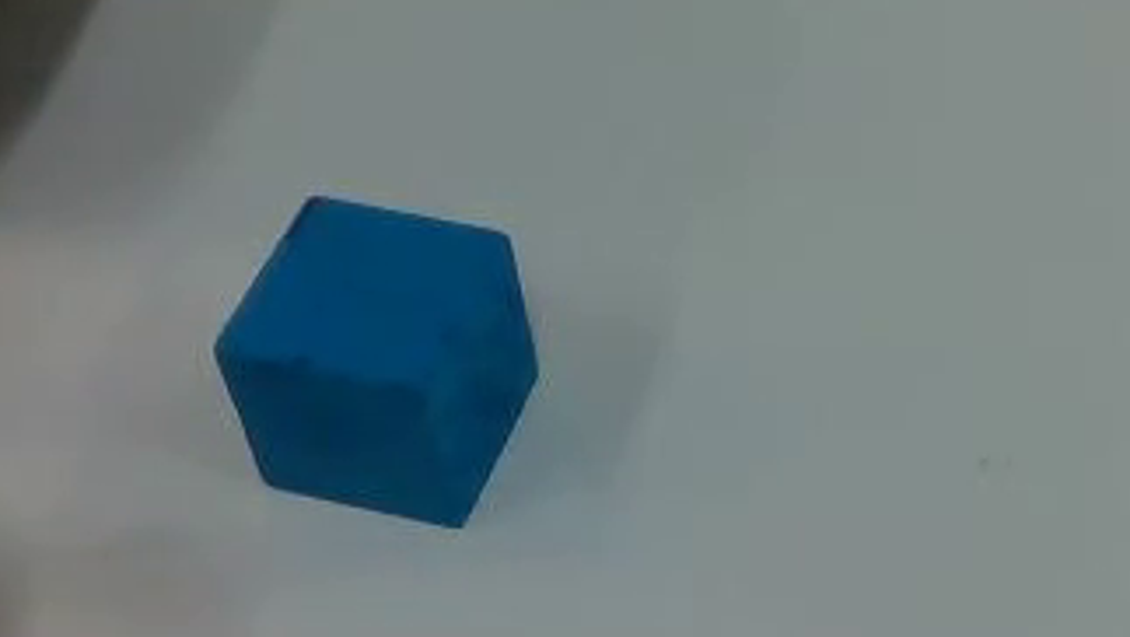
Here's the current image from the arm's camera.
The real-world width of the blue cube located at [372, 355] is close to 7.2 centimeters.
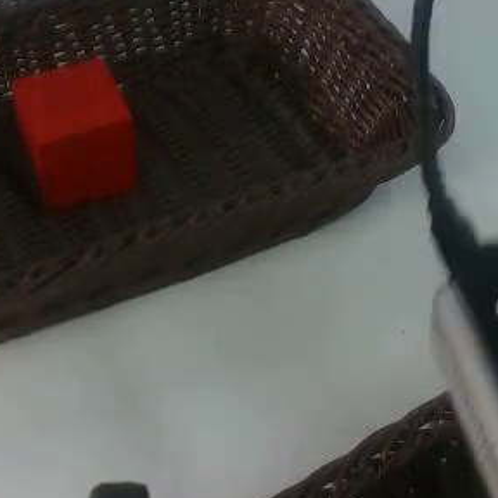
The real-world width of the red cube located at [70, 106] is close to 5.3 centimeters.
